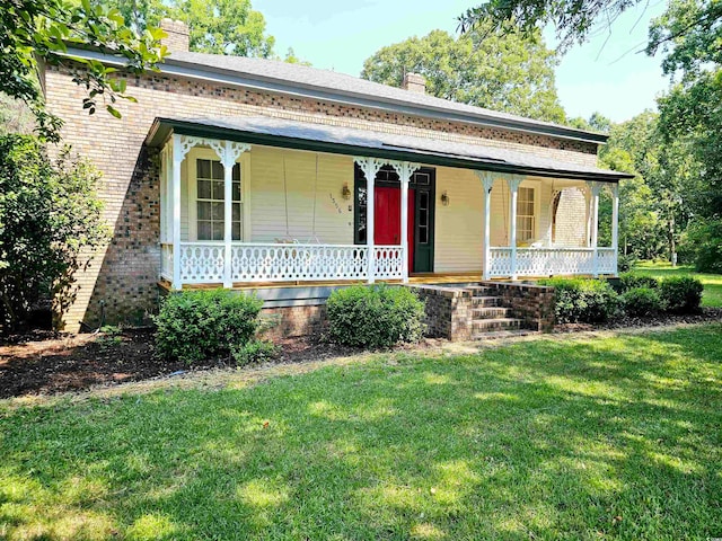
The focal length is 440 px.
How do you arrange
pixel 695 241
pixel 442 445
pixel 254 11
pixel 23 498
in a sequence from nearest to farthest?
pixel 23 498, pixel 442 445, pixel 695 241, pixel 254 11

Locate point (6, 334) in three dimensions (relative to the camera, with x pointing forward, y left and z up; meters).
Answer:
(8.38, 6.74, -1.21)

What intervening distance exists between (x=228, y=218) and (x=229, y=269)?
0.94 meters

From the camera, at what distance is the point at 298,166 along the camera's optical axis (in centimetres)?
1059

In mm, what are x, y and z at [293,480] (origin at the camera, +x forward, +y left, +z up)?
(3166, 482, -1510)

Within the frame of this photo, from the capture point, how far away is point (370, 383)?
17.8ft

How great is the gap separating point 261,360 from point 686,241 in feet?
83.4

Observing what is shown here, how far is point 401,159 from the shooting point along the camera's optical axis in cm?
936

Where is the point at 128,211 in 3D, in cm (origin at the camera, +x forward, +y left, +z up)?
(919, 485, 123)

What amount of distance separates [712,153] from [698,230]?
10.7 feet

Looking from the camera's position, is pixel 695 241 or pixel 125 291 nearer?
pixel 125 291

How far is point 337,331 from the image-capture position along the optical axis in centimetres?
750

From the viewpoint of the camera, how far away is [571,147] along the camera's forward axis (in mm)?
14844

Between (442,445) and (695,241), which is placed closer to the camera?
(442,445)

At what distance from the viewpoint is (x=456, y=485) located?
10.3ft

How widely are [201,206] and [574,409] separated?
8.25 m

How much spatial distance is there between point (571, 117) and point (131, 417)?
4584cm

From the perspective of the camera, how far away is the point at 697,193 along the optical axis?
19625 mm

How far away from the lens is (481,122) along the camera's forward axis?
1310 cm

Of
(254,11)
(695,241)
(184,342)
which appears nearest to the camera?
(184,342)

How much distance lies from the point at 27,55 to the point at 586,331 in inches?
380

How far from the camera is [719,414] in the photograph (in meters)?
4.49

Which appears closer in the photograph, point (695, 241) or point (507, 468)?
point (507, 468)
